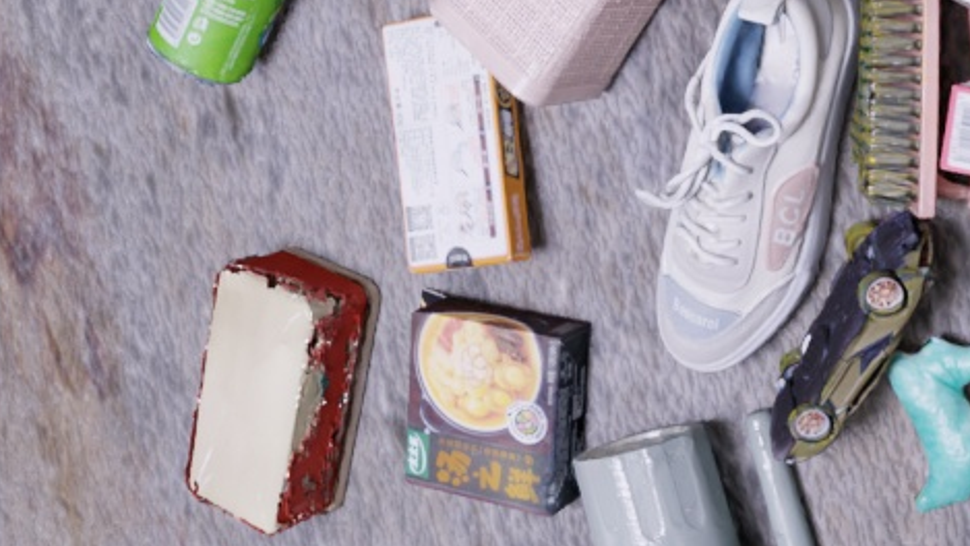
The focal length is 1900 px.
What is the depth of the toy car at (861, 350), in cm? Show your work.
Opposite edges: (911, 211), (784, 459)
True span ≈ 15.1 cm
Apparent span = √((911 − 784)² + (459 − 211)²) = 279 px
Depth = focal length × true span ÷ apparent span = 1900 × 15.1 ÷ 279 = 102.8 cm
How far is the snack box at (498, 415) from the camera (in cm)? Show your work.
Opposite edges: (496, 304), (496, 503)
True span ≈ 12.2 cm
Apparent span = 503 − 304 = 199 px
Depth = focal length × true span ÷ apparent span = 1900 × 12.2 ÷ 199 = 116.5 cm
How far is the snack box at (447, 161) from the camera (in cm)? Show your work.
Opposite edges: (429, 17), (457, 269)
True span ≈ 15.2 cm
Apparent span = √((457 − 429)² + (269 − 17)²) = 254 px
Depth = focal length × true span ÷ apparent span = 1900 × 15.2 ÷ 254 = 113.7 cm
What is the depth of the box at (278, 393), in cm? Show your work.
Opposite edges: (304, 252), (258, 531)
True span ≈ 18.0 cm
Apparent span = √((304 − 258)² + (531 − 252)²) = 283 px
Depth = focal length × true span ÷ apparent span = 1900 × 18.0 ÷ 283 = 120.8 cm
